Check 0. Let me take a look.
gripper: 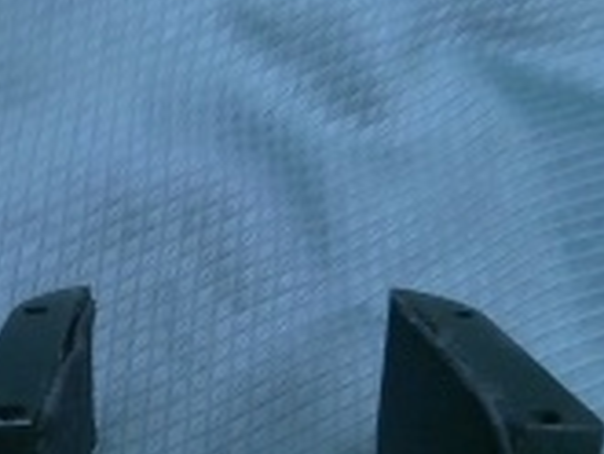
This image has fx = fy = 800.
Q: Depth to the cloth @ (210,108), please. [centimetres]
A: about 14.0 cm
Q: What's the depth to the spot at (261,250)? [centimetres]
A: about 11.6 cm
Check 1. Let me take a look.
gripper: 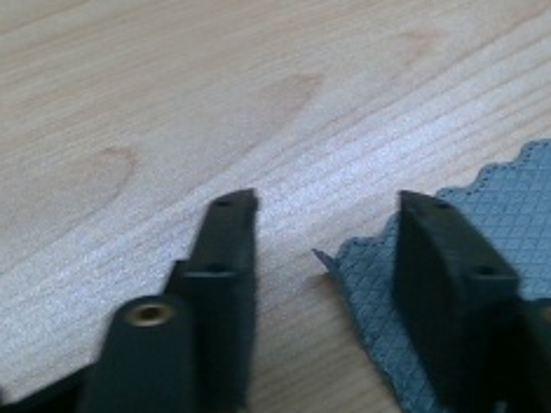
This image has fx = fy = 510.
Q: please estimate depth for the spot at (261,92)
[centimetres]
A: about 13.1 cm
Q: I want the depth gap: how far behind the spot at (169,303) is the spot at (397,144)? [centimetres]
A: about 5.6 cm
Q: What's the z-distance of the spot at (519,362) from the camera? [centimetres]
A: about 6.7 cm
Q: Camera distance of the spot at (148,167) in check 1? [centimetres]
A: about 12.1 cm
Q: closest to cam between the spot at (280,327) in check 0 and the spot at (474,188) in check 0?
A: the spot at (280,327) in check 0
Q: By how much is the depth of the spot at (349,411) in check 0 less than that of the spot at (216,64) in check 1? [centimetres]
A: 3.1 cm
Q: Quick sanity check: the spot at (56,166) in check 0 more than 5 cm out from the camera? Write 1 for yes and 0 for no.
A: 1
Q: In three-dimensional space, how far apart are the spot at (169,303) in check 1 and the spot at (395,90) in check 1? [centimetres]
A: about 8.9 cm
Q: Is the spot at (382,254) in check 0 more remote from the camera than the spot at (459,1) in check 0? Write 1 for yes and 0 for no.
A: 0
